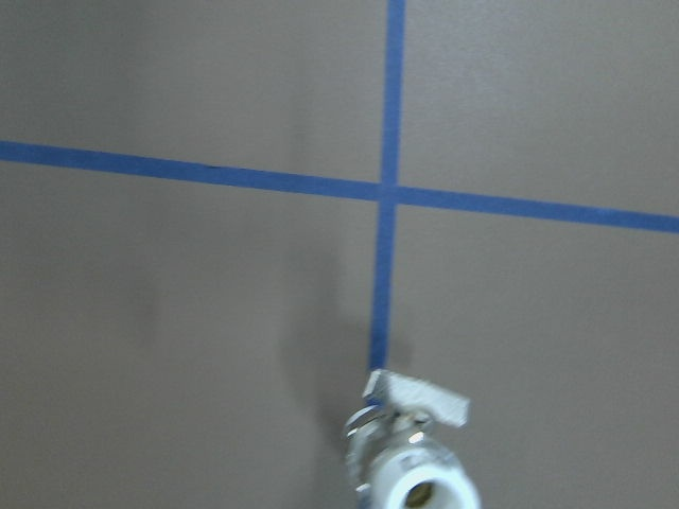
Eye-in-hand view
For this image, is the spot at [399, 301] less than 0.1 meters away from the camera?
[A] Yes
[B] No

B

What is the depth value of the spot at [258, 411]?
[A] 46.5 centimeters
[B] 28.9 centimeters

B

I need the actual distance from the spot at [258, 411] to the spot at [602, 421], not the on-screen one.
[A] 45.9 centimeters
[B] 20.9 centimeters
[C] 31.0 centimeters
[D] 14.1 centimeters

B

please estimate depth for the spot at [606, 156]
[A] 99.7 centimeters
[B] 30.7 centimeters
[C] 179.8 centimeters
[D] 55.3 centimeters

B

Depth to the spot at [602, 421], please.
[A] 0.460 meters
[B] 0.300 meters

B

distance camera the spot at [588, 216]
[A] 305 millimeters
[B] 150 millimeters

A

